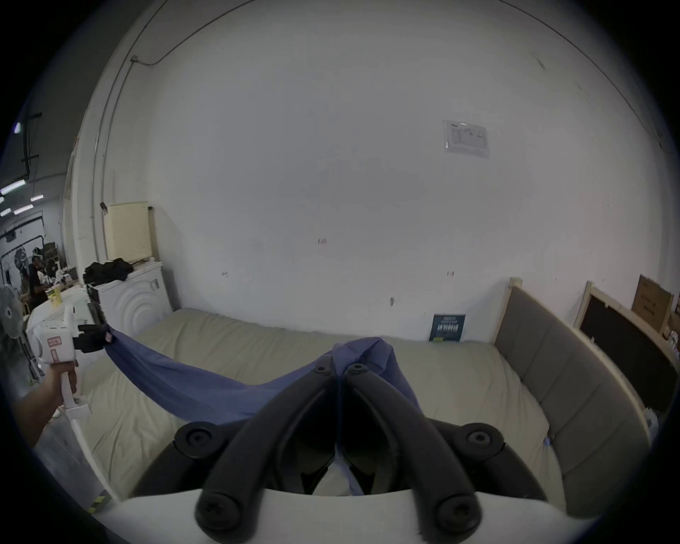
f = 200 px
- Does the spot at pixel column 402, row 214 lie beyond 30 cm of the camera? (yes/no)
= yes
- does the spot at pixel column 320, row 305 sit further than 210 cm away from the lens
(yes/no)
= no
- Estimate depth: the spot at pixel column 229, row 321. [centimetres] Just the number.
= 107
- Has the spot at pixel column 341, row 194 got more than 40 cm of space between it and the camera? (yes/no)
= yes
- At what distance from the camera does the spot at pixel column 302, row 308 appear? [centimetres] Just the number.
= 109
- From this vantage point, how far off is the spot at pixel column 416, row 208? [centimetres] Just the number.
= 82
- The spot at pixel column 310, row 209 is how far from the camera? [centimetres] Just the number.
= 92
